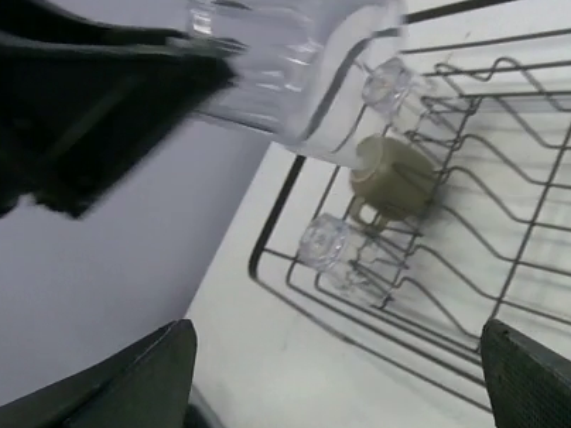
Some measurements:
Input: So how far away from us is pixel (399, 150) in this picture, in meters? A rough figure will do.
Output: Approx. 0.46m
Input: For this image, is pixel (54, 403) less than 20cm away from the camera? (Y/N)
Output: Y
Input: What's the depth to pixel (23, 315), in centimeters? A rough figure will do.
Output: Approx. 76cm
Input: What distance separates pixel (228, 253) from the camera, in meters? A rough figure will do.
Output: Approx. 0.80m
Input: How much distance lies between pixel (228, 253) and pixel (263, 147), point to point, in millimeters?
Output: Approx. 177mm
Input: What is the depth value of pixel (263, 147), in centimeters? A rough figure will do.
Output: Approx. 87cm
